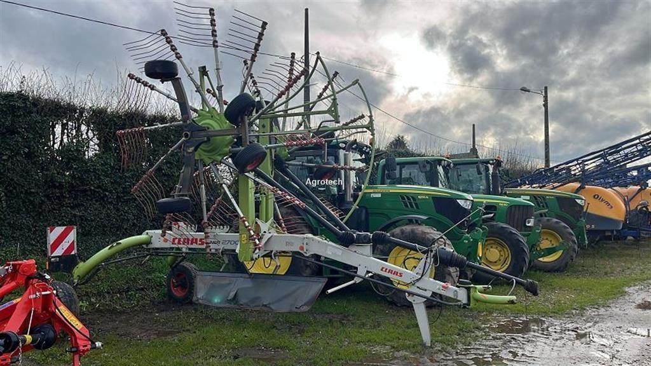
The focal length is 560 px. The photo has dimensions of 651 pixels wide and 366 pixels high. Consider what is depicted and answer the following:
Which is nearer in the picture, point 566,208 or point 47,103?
point 47,103

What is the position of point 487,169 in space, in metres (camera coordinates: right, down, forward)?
(3.30, -0.26, 11.37)

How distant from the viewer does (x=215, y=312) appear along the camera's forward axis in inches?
276

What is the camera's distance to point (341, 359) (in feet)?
17.1

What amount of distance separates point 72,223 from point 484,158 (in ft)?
25.4

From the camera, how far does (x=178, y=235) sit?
261 inches

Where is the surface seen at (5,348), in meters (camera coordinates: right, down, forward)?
(-2.05, 1.06, 3.58)

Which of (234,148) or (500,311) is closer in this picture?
(234,148)

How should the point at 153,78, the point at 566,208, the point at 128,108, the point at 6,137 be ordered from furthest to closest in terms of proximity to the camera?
the point at 566,208 > the point at 128,108 > the point at 6,137 > the point at 153,78

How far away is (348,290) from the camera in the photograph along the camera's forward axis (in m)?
8.41

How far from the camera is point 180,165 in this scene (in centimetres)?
1025

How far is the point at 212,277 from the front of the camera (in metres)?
6.82

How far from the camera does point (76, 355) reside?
402 centimetres

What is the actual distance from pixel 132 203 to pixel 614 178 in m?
14.0

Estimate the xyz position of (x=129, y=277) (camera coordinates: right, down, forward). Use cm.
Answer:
(-296, 142, 844)

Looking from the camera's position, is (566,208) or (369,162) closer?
(369,162)

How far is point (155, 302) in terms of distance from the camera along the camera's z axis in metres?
7.69

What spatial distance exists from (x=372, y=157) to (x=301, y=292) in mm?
1711

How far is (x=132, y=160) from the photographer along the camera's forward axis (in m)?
6.98

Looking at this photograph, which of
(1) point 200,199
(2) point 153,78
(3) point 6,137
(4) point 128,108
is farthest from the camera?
(4) point 128,108

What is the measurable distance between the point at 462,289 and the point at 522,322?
1.84 meters

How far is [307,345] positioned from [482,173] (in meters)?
6.77

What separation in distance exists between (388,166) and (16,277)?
562cm
